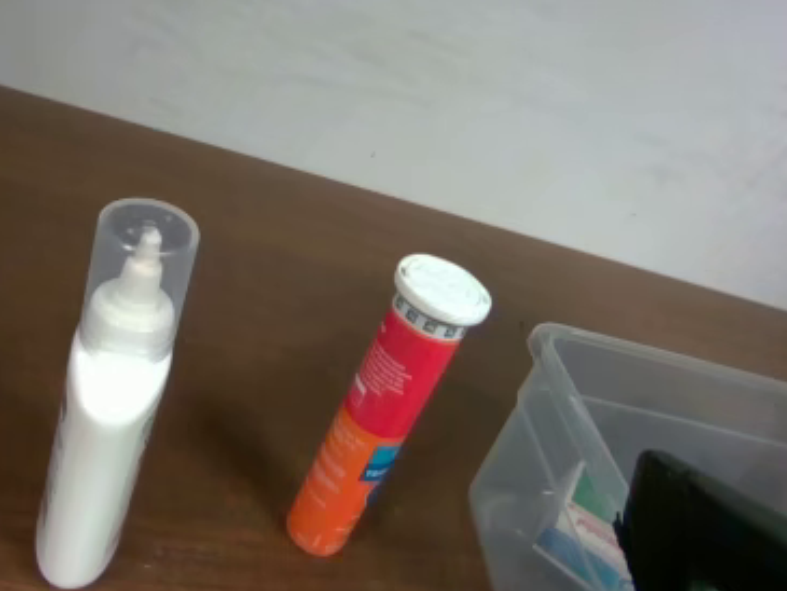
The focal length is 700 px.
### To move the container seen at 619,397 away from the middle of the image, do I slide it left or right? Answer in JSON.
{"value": "right"}

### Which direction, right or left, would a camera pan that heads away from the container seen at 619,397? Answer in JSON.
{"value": "left"}

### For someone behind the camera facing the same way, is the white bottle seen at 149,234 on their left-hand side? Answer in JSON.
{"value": "yes"}

